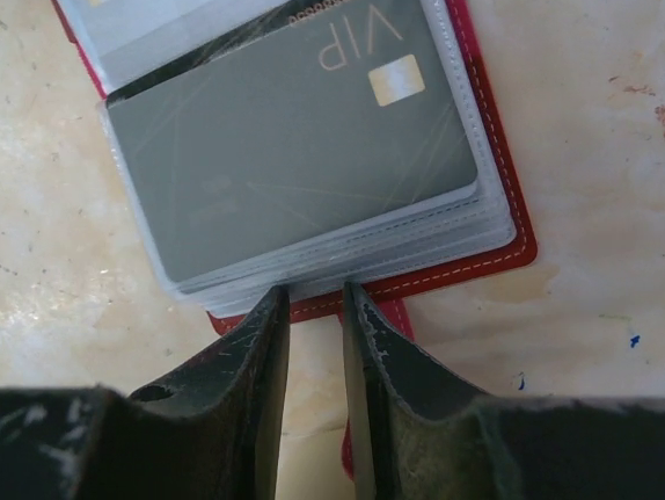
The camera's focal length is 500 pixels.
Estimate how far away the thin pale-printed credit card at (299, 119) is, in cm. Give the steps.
Actual size ≈ 8.5 cm
Edge pixels: (131, 177), (443, 70)
Size in the image = √((443 − 131)² + (177 − 70)²) = 330 px
Depth = focal length × actual size ÷ size in the image = 500 × 8.5 ÷ 330 = 12.9 cm
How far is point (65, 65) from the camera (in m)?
0.151
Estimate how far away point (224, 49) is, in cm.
12.4
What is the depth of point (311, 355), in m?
0.168
